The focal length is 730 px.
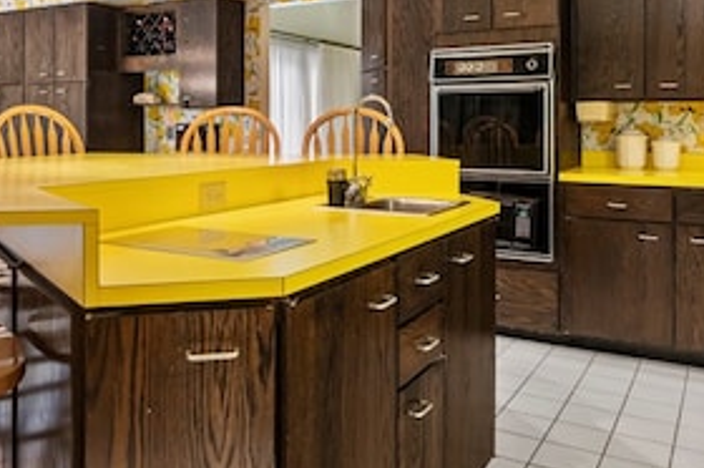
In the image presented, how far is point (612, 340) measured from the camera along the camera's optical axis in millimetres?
3735

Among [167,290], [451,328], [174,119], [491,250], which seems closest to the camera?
[167,290]

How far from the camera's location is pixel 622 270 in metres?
3.64

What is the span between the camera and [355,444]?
5.08 feet

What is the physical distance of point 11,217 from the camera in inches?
47.1

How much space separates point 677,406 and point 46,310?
2647 millimetres

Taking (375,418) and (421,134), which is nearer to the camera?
(375,418)

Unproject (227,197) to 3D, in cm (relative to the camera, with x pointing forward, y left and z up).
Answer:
(207, 36, 11)

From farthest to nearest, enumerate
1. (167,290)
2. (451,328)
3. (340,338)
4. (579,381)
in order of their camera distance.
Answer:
(579,381), (451,328), (340,338), (167,290)

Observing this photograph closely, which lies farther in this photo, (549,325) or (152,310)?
(549,325)

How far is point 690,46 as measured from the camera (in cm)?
364

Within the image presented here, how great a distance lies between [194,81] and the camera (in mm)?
5376

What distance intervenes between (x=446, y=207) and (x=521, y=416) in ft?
3.86

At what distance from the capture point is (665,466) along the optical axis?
2620 millimetres

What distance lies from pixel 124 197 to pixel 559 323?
2690mm

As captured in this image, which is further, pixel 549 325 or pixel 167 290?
pixel 549 325

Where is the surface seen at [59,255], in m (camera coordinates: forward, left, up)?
(1.28, 0.53, -0.03)

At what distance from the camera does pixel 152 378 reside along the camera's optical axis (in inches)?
48.4

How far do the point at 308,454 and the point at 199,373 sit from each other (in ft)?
0.87

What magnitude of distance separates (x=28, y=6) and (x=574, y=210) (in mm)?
4781

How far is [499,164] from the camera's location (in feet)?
12.6

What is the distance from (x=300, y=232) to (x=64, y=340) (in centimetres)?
63

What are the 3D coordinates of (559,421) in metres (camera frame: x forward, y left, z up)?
(2.97, -0.78, -0.69)
